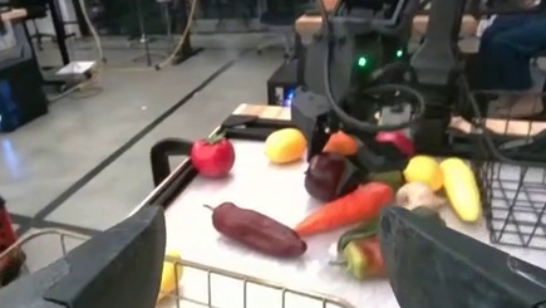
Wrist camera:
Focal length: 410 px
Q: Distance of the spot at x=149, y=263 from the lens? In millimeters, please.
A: around 87 mm
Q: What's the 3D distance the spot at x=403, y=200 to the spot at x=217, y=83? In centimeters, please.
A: around 344.4 cm
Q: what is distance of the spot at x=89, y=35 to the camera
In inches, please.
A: around 208.2 in
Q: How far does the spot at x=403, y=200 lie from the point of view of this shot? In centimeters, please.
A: around 54.9 cm
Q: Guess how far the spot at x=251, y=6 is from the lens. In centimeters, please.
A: around 483.6 cm
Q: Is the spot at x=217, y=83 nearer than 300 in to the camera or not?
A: yes
